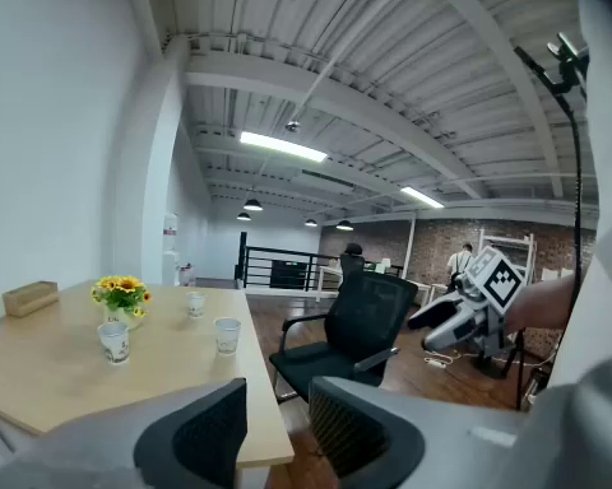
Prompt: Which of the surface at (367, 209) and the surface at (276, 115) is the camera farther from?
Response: The surface at (367, 209)

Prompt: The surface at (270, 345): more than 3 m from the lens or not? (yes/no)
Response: No

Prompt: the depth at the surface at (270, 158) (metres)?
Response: Approximately 3.59 m

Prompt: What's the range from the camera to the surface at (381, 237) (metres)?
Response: Approximately 5.64 m

